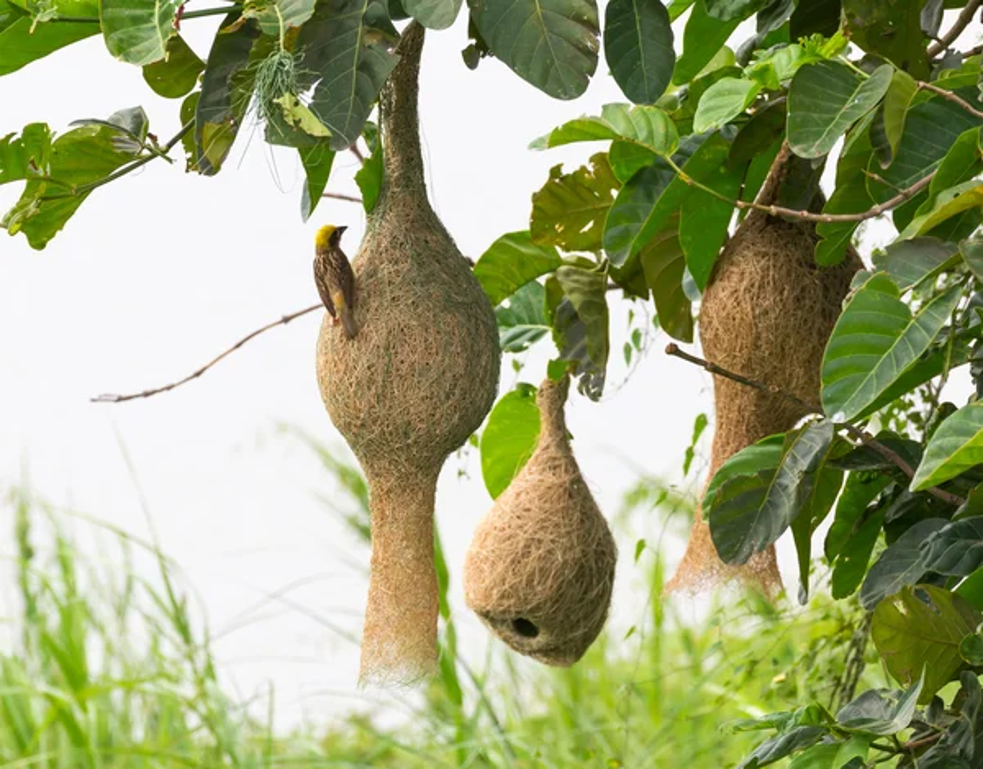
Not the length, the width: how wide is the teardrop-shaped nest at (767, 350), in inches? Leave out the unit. 6.0
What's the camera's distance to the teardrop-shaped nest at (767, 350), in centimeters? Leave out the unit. 255.3
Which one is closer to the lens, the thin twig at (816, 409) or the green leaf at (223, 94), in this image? green leaf
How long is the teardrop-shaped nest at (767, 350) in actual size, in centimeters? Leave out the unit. 55.0
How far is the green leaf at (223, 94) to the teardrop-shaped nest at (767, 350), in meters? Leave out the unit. 0.818
